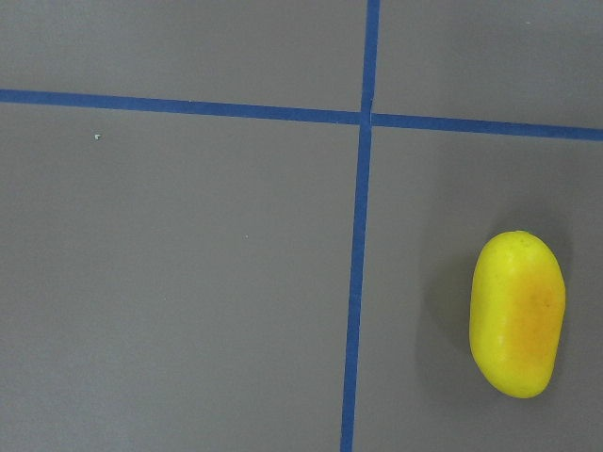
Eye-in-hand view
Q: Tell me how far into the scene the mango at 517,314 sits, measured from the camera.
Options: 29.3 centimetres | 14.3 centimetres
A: 29.3 centimetres
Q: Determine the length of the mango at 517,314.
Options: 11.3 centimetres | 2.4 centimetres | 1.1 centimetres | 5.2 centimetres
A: 11.3 centimetres
